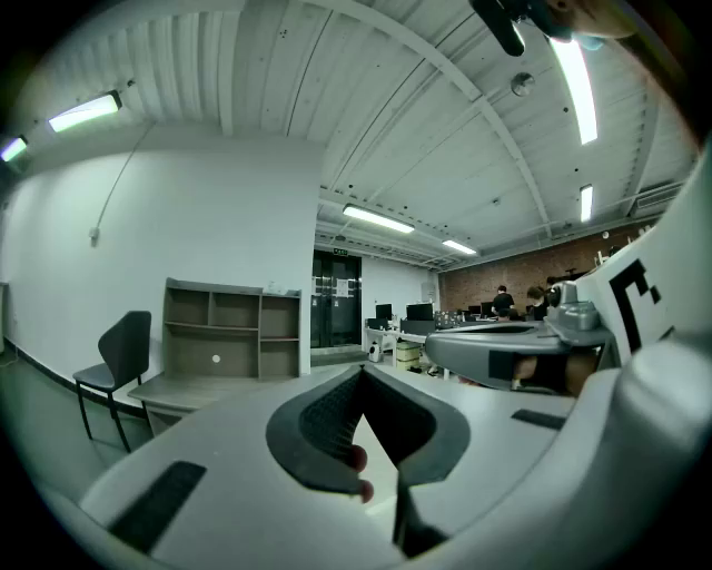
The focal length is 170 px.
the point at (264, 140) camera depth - 1.18m.
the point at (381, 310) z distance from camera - 3.80m.
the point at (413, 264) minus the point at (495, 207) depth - 2.84m.
